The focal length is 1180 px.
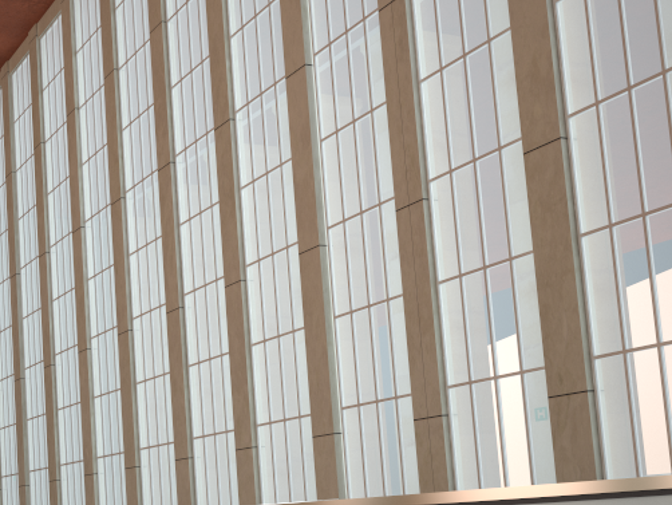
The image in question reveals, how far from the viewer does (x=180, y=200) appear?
92.1ft

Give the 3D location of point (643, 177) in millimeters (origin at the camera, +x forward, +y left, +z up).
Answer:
(15330, -3923, 946)

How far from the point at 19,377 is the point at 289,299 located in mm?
18396

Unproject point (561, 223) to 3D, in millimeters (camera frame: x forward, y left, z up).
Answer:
(16394, -3093, 393)

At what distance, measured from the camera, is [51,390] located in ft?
117

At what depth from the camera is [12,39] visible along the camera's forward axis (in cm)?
3908

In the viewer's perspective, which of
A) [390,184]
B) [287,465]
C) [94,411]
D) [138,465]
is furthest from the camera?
[94,411]

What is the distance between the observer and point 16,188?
39.8 m

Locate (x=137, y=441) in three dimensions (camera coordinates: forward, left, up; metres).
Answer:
(29.77, 5.06, -4.80)

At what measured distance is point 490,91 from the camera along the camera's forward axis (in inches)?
713

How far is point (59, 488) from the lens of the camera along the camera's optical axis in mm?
35058

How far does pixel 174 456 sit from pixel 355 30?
11.4 m

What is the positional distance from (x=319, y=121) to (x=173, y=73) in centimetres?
737

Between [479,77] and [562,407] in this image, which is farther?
[479,77]

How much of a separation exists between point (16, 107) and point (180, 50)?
13.8 meters

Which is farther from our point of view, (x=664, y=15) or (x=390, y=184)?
(x=390, y=184)

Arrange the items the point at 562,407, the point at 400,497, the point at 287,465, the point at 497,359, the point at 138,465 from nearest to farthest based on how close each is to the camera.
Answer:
1. the point at 400,497
2. the point at 562,407
3. the point at 497,359
4. the point at 287,465
5. the point at 138,465

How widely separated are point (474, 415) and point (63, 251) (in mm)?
20381

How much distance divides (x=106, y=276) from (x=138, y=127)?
4371 millimetres

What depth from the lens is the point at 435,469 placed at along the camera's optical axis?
1862 cm

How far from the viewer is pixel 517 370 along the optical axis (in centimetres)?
1726

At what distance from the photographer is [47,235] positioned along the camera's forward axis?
120ft

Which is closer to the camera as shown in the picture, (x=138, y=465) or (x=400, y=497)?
(x=400, y=497)
